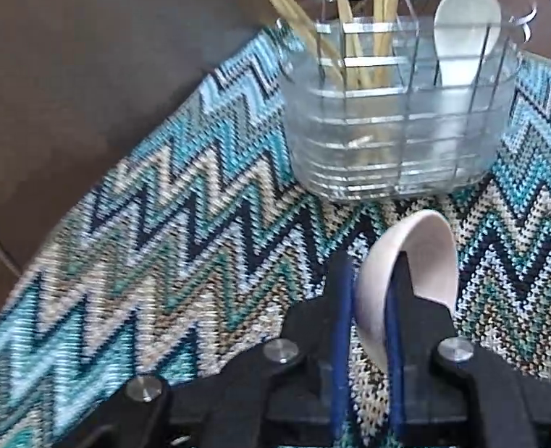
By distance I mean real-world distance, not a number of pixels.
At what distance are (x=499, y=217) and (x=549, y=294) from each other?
2.59 inches

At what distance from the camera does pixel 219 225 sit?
293 millimetres

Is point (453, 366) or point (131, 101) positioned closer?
point (453, 366)

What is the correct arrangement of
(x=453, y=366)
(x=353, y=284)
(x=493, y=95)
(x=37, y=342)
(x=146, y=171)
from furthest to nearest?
(x=146, y=171), (x=37, y=342), (x=493, y=95), (x=353, y=284), (x=453, y=366)

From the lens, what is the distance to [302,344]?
87mm

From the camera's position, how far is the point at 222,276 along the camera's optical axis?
0.269 metres

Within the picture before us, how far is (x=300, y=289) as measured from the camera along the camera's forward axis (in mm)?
258

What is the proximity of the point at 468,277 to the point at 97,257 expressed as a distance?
0.779ft

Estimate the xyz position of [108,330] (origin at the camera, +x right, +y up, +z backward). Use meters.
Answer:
(-0.102, -0.066, -0.251)

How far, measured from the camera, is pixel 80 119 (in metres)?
0.322

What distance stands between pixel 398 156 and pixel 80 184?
10.15 inches

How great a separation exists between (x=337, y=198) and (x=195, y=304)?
0.114 m

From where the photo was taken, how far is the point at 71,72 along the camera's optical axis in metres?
0.295

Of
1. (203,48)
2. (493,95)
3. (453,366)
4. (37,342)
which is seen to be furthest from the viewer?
(203,48)

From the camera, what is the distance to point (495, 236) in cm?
26.0

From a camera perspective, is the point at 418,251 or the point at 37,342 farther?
the point at 37,342

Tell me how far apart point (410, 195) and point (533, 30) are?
1.013 metres

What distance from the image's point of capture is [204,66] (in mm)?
407

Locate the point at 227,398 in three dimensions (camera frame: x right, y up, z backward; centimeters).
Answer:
(-0.9, -2.9, -7.0)

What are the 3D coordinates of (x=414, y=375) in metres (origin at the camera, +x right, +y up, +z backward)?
(0.024, -0.028, -0.075)

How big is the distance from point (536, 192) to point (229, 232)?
8.49 inches

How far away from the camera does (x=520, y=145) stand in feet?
1.009
